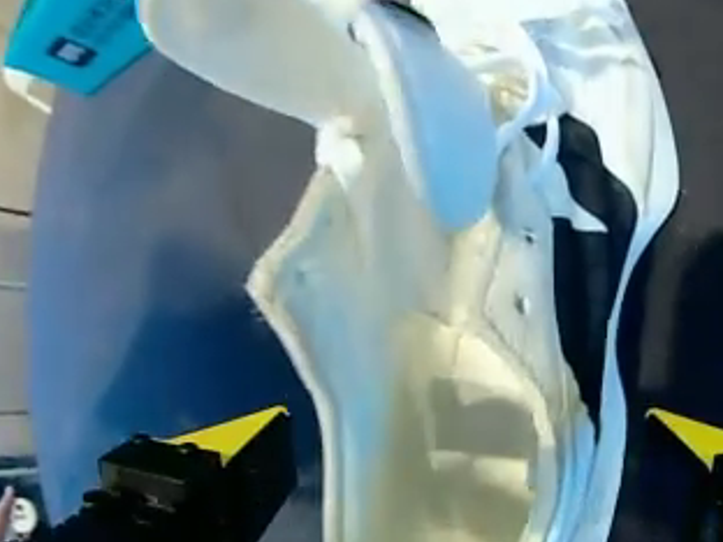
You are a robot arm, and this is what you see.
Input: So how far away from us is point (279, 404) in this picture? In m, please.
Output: It's roughly 0.283m from the lens.
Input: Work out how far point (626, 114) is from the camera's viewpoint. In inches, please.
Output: Roughly 5.3in.
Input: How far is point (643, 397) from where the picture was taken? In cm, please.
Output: Around 16.5cm.
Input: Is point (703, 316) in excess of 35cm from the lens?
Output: nope
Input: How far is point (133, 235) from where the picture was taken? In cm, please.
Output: Around 41.2cm.
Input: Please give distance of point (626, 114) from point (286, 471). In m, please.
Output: Straight line: 0.145m.
